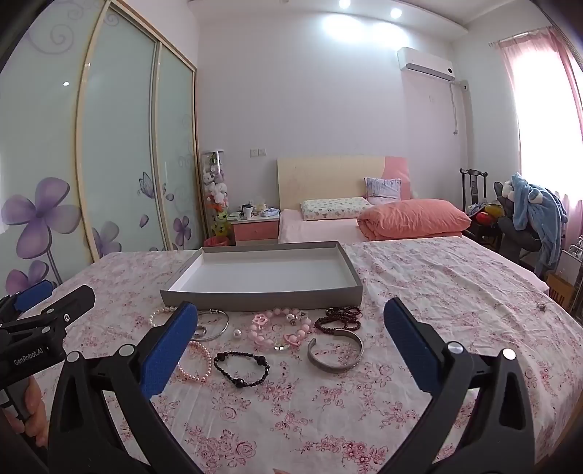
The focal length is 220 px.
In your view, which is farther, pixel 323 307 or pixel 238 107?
pixel 238 107

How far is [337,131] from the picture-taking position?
221.2 cm

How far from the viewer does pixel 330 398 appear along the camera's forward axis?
0.175 metres

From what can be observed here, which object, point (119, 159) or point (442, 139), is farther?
point (442, 139)

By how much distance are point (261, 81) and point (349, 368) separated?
8.589 feet

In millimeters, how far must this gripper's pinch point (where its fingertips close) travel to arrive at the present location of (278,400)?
133

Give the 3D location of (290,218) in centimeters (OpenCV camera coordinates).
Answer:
(-0.4, -16.2, 203.6)

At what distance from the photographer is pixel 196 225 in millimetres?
2231

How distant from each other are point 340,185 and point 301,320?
2.163 metres

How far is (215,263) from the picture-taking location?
49.9 cm

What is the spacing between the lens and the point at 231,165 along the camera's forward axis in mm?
2299

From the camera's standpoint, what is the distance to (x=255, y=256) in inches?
20.08

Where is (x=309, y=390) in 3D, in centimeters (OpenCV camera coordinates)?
(1.8, 15.4, 18.8)

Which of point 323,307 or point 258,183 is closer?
point 323,307

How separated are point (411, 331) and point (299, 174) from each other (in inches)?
90.51

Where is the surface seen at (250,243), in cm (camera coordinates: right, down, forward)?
(-39.1, 6.0, 217.0)

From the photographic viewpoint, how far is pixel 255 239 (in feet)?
7.093

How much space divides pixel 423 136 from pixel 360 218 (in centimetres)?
162.7

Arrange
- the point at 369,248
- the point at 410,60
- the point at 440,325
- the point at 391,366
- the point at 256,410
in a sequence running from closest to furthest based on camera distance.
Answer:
the point at 256,410
the point at 391,366
the point at 440,325
the point at 369,248
the point at 410,60

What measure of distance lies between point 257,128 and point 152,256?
2.030m

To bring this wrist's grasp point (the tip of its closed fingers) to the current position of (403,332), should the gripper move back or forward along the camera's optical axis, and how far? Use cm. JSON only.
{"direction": "back", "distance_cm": 4.7}

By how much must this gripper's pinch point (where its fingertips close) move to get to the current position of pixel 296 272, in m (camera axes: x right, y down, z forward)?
(0.009, 0.033, 0.309)

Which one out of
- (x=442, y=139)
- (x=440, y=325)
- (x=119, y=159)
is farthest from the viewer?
(x=442, y=139)

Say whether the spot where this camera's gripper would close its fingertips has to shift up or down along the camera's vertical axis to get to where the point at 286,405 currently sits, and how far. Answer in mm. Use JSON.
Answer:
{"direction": "down", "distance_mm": 125}

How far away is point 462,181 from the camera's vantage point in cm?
191.6

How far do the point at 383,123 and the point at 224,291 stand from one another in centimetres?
254.9

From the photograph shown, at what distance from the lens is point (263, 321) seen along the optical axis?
291mm
